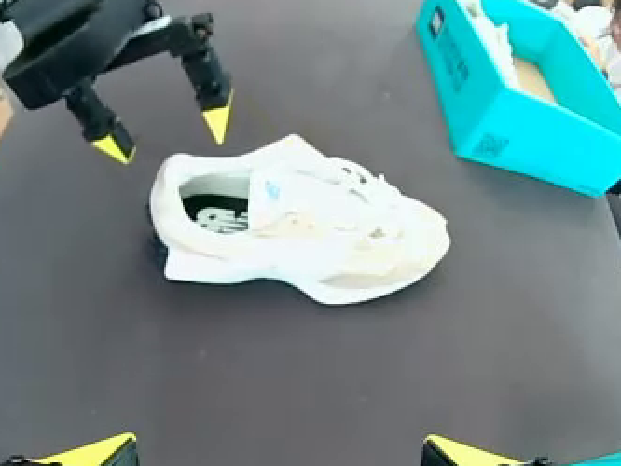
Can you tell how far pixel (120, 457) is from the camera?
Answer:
8.3 cm
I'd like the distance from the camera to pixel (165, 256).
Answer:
37.8 cm
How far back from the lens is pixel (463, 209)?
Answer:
47.1 cm
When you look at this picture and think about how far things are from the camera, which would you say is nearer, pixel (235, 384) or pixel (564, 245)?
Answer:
Pixel (235, 384)
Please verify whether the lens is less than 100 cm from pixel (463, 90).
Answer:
Yes
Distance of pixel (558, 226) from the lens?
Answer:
49.7 cm
